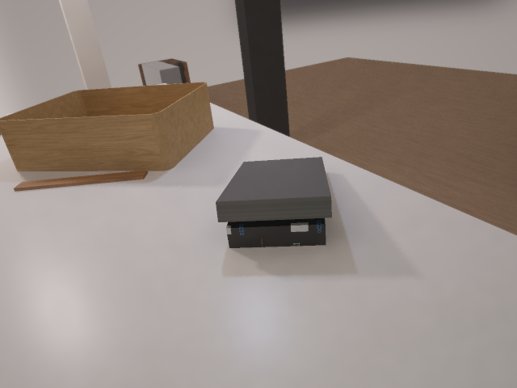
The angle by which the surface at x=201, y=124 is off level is 90 degrees.
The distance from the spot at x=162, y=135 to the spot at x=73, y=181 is 189 mm.
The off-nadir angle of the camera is 63 degrees.
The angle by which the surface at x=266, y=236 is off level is 90 degrees.
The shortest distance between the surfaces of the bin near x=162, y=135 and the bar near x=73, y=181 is 8 mm.
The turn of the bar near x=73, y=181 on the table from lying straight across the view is 1 degree.
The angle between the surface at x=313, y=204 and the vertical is 10 degrees.
